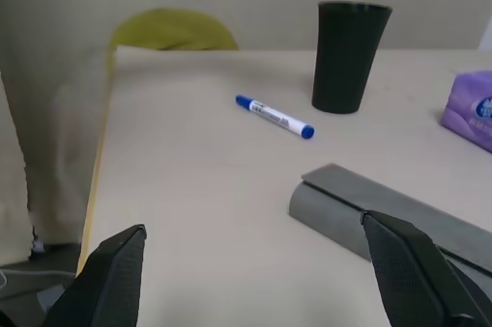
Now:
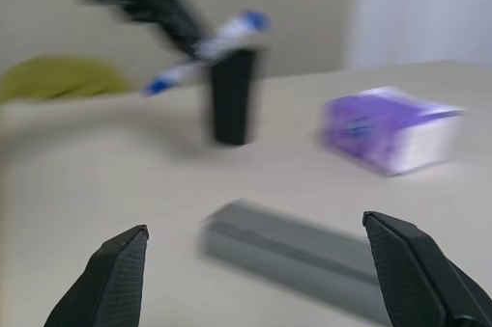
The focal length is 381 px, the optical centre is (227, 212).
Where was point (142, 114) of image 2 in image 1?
[249, 71]
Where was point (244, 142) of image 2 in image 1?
[352, 110]
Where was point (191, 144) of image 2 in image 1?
[295, 106]
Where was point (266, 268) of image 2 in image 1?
[358, 240]
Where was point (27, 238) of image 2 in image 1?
[126, 172]
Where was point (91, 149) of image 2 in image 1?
[194, 99]
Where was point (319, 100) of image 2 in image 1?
[444, 77]
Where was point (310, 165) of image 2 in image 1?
[423, 144]
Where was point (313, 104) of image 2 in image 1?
[436, 80]
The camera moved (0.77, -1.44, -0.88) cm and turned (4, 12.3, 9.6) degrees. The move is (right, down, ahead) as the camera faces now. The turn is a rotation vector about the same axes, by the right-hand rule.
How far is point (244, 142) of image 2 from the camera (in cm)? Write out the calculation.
Match in image 1: (352, 110)
Lens distortion: small
Without the rotation = (352, 110) rotated by (-4, -12.3, -9.6) degrees = (250, 130)
Parallax in y = 130 - 142 = -12 px
Pixels from centre = 130 - 212 = -82 px
Depth = (focal length × move down - pixels from centre × move ahead) / parallax = (381 × (-1.44) - (-82) × (-0.88)) / (-12) = (-548.64 - 72.16) / (-12) = -620.8 / (-12) = 51.7 cm
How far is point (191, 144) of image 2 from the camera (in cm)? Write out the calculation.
Match in image 1: (295, 106)
Lens distortion: small
Without the rotation = (295, 106) rotated by (-4, -12.3, -9.6) degrees = (197, 132)
Parallax in y = 132 - 144 = -12 px
Pixels from centre = 132 - 212 = -80 px
Depth = (focal length × move down - pixels from centre × move ahead) / parallax = (381 × (-1.44) - (-80) × (-0.88)) / (-12) = (-548.64 - 70.4) / (-12) = -619.04 / (-12) = 51.6 cm
